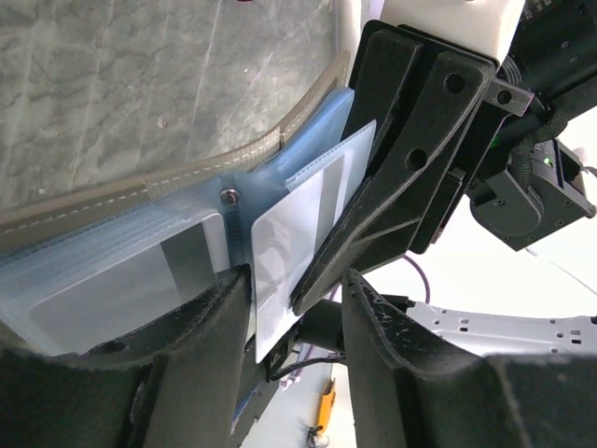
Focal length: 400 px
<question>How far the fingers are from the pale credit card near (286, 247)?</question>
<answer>0.5in.</answer>
